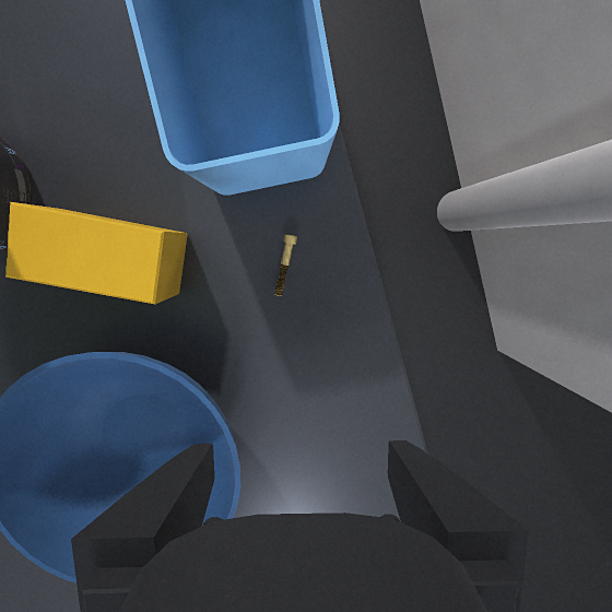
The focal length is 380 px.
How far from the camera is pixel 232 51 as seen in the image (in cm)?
20.3

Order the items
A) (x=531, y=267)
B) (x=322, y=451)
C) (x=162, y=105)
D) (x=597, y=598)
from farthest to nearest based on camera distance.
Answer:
(x=597, y=598) > (x=531, y=267) > (x=322, y=451) > (x=162, y=105)

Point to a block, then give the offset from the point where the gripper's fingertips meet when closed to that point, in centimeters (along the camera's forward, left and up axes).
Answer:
(94, 254), offset (4.5, 9.9, 8.0)

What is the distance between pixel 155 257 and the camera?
0.183 metres

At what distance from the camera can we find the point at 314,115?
206 millimetres

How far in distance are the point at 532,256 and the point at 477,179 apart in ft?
0.685

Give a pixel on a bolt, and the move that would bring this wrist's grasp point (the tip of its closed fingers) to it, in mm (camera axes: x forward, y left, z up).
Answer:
(284, 262), offset (82, 11, 80)

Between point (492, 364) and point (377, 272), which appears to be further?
point (492, 364)

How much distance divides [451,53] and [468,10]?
0.090 metres

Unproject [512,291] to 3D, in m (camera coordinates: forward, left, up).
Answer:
(0.772, -0.417, 0.030)

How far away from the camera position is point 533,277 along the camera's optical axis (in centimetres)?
68.3

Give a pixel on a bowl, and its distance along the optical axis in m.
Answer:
(98,446), 0.237 m

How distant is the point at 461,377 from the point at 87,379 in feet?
2.901

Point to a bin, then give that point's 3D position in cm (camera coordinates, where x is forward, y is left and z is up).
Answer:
(238,89), at (20.6, 3.6, 11.7)

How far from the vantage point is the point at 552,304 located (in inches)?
25.69

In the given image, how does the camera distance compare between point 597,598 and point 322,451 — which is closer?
point 322,451

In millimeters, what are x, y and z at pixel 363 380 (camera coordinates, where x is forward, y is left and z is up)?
(238, -36, -47)

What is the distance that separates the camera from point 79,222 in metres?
0.180

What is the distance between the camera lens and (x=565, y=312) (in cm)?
62.4

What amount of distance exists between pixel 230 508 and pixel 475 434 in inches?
36.08

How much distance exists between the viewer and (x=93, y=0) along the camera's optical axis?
0.200 metres
